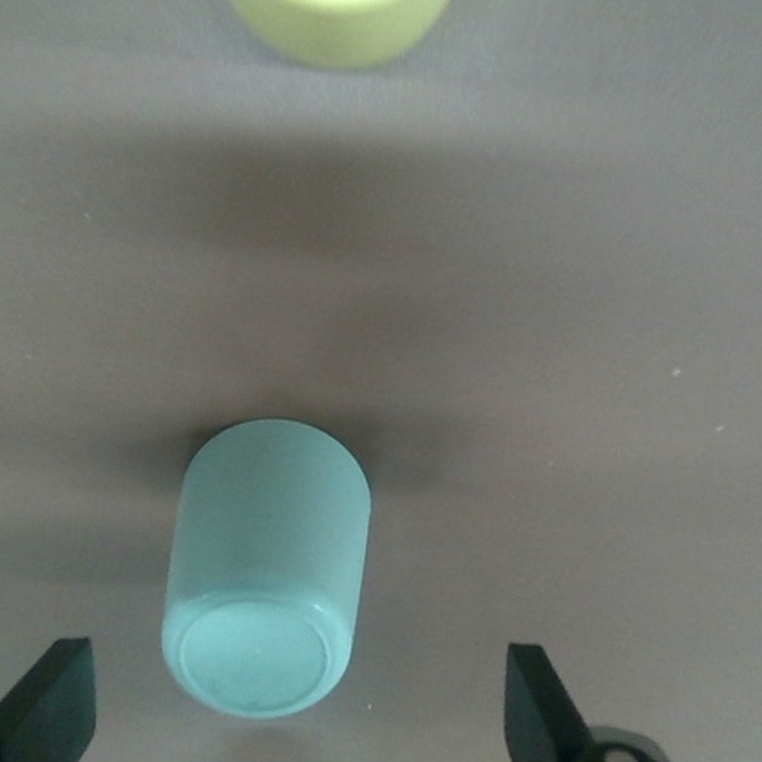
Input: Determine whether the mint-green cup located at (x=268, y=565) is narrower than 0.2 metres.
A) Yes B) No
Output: A) Yes
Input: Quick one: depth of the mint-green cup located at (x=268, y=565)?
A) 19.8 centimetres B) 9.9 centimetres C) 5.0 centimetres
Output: A) 19.8 centimetres
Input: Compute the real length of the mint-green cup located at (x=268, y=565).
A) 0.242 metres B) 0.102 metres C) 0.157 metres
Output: B) 0.102 metres
